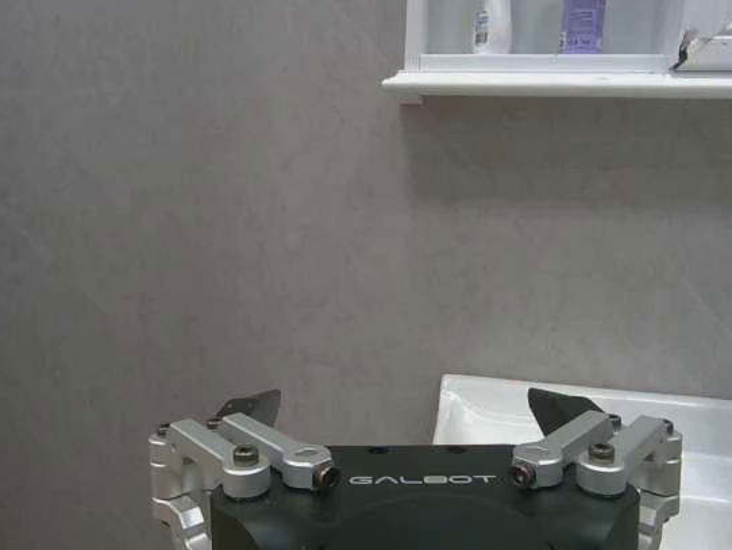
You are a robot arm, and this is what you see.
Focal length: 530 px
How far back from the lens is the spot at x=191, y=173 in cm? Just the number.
78.1

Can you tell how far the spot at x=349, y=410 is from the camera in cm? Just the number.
80.5

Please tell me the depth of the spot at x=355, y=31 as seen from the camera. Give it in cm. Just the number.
69.4

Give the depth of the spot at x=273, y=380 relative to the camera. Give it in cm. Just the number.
81.9

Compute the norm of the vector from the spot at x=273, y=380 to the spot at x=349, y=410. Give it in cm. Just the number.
12.5

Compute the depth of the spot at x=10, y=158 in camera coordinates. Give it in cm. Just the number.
83.8

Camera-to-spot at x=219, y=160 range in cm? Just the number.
76.8

